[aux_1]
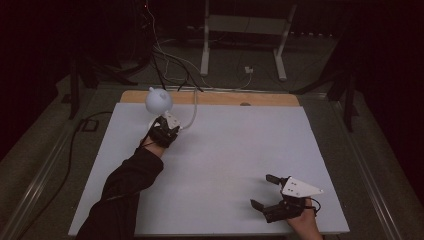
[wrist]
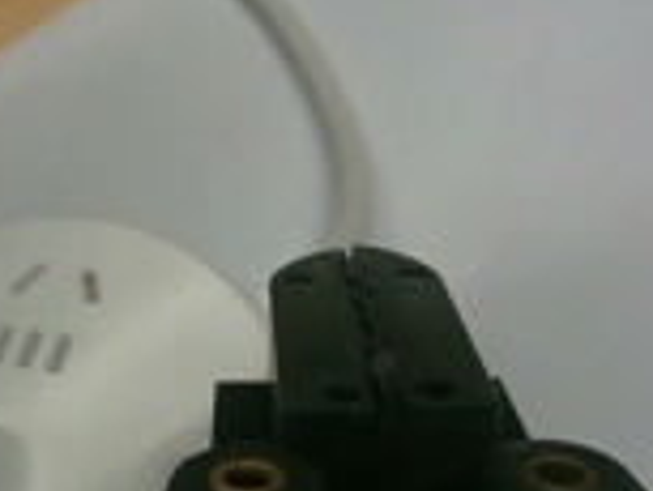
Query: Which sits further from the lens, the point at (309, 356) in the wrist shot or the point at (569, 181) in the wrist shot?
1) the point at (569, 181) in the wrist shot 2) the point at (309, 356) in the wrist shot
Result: 1)
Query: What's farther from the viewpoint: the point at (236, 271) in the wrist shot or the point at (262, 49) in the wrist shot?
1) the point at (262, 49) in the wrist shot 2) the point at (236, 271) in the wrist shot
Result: 1)
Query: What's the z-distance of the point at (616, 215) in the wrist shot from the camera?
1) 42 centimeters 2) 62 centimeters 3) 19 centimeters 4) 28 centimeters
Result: 3)
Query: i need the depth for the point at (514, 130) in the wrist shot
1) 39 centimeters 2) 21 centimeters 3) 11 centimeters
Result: 2)
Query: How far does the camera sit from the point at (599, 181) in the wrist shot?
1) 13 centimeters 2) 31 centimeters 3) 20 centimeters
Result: 3)
